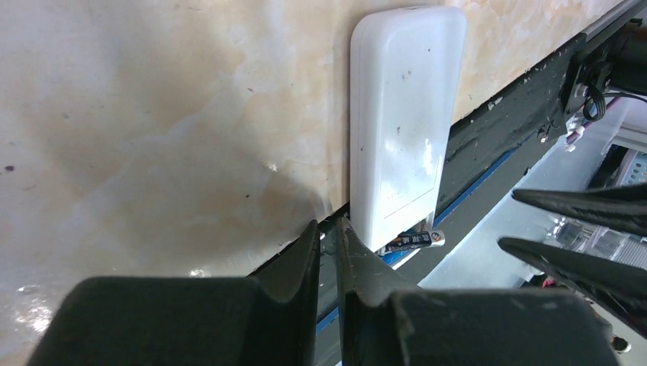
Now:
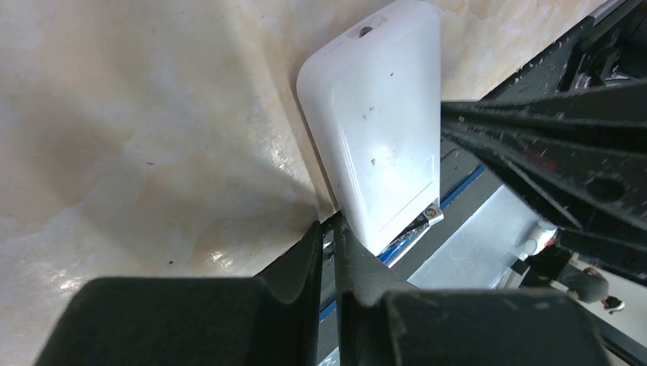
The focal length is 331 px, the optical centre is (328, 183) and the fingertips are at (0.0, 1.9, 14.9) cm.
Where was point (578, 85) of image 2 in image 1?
[577, 94]
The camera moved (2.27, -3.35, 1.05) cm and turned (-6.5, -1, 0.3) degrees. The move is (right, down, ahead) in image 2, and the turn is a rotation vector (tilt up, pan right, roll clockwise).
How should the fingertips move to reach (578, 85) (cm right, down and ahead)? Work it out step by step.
In image 1: (577, 94)
Lens distortion: small
With the camera's turn undone = (577, 94) rotated by (6.5, 1, -0.3) degrees = (596, 49)
Parallax in y = 49 - 85 = -36 px
Pixels from centre = 49 - 183 = -134 px
Depth = (focal length × move down - pixels from centre × move ahead) / parallax = (331 × (-3.35) - (-134) × 1.05) / (-36) = (-1108.85 - (-140.7)) / (-36) = -968.15 / (-36) = 26.9 cm
Right of the camera ≈ 20.6 cm
Down from the camera ≈ -8.0 cm
From the fingertips = (right, down, depth) - fingertips = (20.6, -8.0, 26.9) - (0.0, 1.9, 14.9) = (20.6, -9.9, 12.0) cm
If I closed now, would that point be between the fingertips? no
